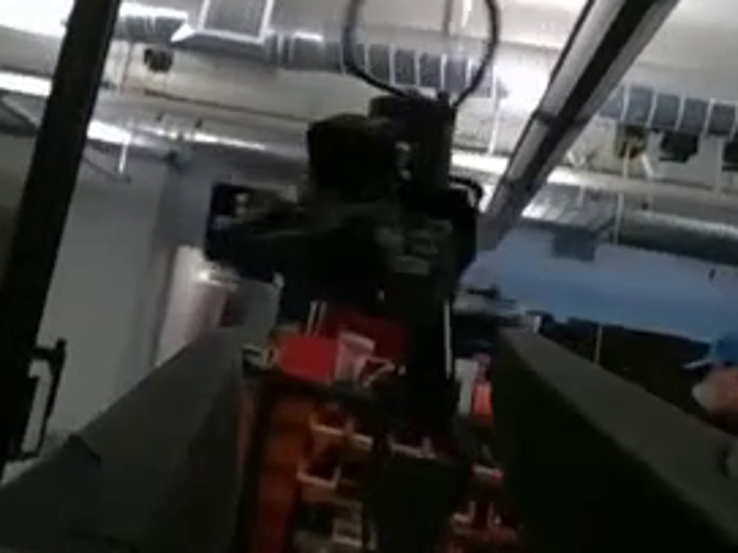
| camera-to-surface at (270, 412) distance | 8.8 feet |
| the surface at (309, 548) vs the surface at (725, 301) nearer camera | the surface at (309, 548) |
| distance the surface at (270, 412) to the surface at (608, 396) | 8.7 feet |
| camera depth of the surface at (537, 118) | 10.9 feet |
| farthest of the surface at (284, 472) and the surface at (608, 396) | the surface at (284, 472) |
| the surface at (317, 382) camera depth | 8.6 feet |
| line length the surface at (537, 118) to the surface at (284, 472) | 5.3 feet |
